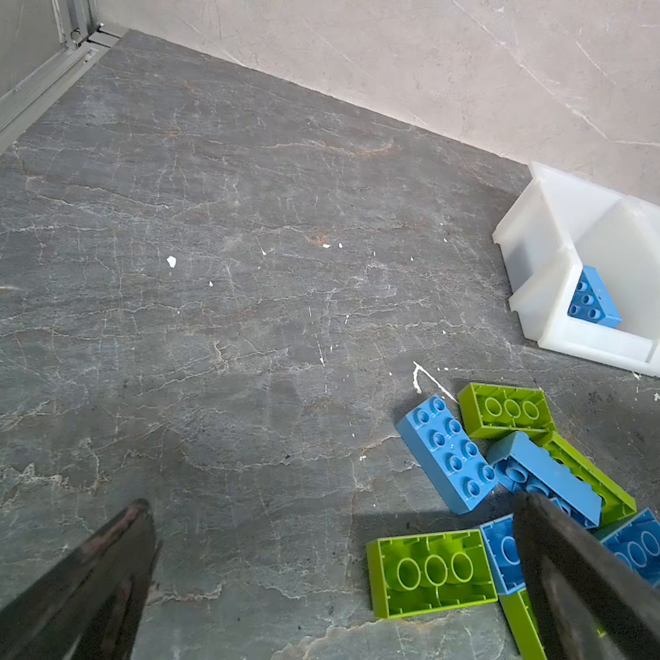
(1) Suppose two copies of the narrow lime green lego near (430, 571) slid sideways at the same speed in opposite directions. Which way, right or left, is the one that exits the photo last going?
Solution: Left.
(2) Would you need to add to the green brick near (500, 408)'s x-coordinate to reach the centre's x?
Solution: No.
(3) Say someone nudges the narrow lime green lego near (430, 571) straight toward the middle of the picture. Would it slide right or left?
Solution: Left.
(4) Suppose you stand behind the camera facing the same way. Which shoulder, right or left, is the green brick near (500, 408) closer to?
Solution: Right.
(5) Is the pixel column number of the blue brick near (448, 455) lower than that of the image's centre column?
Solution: No.
